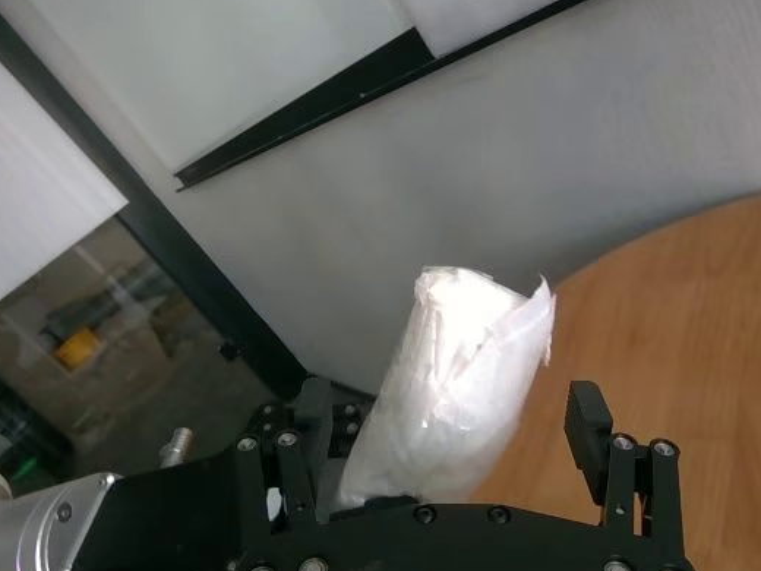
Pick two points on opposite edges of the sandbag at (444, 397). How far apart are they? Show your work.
True size ≈ 4.6 cm
Edge pixels: (387, 375), (517, 425)
Size in the image = sqrt((517 - 387)^2 + (425 - 375)^2) = 139 px
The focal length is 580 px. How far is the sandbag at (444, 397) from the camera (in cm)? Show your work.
Distance = focal length * true size / size in the image = 580 * 4.6 / 139 = 19.2 cm
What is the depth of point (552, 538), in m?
0.11
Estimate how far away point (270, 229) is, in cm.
156.5
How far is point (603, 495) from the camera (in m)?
0.13
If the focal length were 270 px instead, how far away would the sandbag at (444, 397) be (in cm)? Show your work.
Distance = focal length * true size / size in the image = 270 * 4.6 / 139 = 8.9 cm
